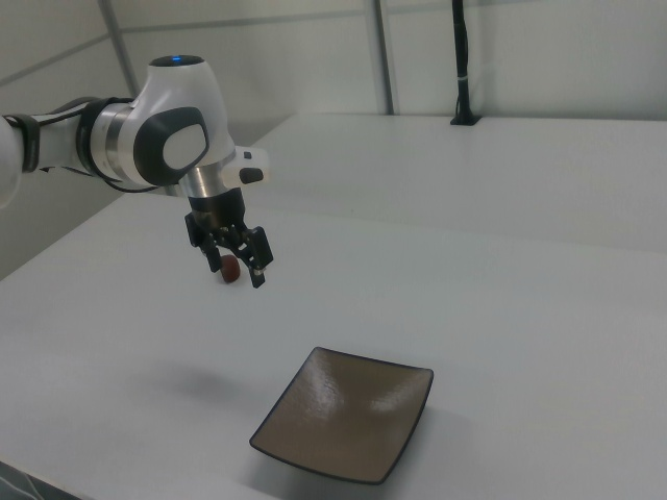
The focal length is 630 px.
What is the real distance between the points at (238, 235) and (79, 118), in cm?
26.3
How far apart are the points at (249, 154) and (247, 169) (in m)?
0.031
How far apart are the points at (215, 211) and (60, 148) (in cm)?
21.5
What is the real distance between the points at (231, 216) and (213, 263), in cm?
13.6
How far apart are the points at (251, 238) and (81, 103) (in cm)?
27.9
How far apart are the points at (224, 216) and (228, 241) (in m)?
0.048
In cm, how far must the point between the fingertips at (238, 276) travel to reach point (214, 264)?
4.6
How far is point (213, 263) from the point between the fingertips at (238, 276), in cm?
4.8
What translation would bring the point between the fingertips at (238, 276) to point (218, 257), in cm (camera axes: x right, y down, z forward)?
-3.4, -2.9, 1.7
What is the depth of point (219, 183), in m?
0.856
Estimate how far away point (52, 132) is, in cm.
74.7
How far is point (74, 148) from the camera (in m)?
0.775
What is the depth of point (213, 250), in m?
0.998
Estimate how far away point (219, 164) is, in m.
0.844
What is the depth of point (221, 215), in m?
0.888
